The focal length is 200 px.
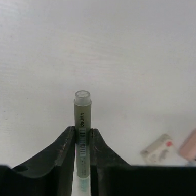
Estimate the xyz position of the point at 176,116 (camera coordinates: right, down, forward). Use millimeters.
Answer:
(126, 30, 321)

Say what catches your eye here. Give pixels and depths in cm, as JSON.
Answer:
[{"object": "grey pen", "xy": [82, 117], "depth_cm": 12.9}]

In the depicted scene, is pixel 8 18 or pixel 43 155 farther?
pixel 8 18

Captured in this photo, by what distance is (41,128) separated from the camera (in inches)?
9.83

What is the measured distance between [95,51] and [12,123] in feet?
0.44

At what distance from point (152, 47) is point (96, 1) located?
95 millimetres

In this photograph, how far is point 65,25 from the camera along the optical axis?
22.8cm

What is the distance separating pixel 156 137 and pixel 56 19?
229 mm

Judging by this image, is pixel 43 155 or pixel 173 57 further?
pixel 173 57

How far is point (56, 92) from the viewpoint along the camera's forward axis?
24.4 cm

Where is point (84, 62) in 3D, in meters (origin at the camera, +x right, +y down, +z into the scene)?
(-0.017, -0.043, 0.246)

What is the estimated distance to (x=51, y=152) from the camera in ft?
0.30

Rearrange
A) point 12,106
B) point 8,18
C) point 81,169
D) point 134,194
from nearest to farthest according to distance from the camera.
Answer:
1. point 134,194
2. point 81,169
3. point 8,18
4. point 12,106

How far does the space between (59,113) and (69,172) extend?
0.504ft

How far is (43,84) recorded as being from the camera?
23.6 centimetres

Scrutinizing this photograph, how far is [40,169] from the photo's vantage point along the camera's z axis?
2.79 inches

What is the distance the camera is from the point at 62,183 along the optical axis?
0.261ft

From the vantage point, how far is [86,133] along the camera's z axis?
0.453 feet
